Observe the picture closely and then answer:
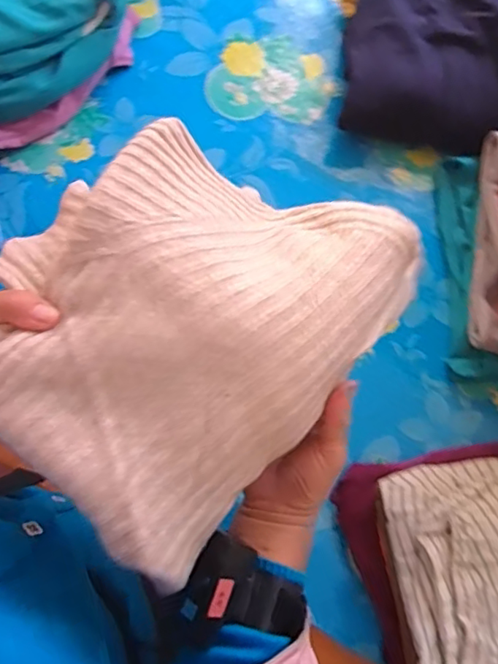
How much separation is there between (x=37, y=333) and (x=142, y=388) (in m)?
0.071

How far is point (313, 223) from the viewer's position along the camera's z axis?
0.409m

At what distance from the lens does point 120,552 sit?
31.3 centimetres

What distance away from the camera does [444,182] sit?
81.1 centimetres

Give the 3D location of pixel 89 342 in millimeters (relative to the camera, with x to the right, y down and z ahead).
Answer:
(-92, 6, 325)

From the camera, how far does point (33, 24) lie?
2.394 feet

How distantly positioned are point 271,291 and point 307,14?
719 millimetres

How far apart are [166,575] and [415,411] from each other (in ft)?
1.637

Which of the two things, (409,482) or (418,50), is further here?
(418,50)

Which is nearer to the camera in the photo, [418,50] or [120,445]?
[120,445]

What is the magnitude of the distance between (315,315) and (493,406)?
0.495 meters

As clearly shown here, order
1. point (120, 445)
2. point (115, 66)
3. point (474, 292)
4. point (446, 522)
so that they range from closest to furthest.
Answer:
point (120, 445)
point (446, 522)
point (474, 292)
point (115, 66)

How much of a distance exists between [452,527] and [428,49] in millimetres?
628

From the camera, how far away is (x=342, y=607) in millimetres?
658

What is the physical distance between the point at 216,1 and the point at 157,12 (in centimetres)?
10.0

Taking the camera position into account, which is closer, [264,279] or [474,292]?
[264,279]

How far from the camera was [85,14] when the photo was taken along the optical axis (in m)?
0.757

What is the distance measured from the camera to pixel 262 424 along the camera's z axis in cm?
34.6

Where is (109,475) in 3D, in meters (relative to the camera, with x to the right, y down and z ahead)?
(-0.077, 0.078, 0.312)

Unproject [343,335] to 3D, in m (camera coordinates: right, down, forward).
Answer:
(0.062, 0.002, 0.366)

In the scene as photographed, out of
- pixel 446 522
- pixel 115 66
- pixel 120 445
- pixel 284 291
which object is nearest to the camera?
pixel 120 445

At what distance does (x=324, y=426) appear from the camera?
15.75 inches

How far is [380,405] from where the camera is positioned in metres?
0.740
